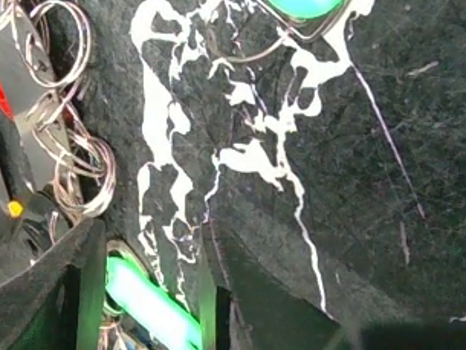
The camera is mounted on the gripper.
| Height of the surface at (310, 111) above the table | 0.0 cm |
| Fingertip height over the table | 2.6 cm |
